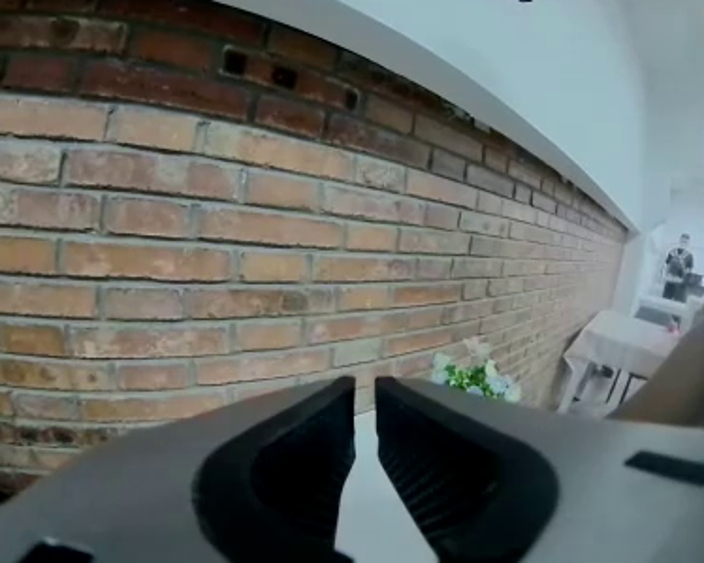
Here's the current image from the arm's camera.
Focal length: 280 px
Prompt: Camera-wise, the point at <552, 273> or the point at <245, 38>, which is closer? Reply in plain English.
Response: Going with the point at <245, 38>.

Prompt: How far does the camera sit from the point at <136, 132>? Reply in plain English.
Response: Roughly 28.4 cm from the viewpoint.

Prompt: Tell me the distance from the viewpoint to the point at <260, 336>. Reply in plain English.
Response: It's about 45.9 cm away.

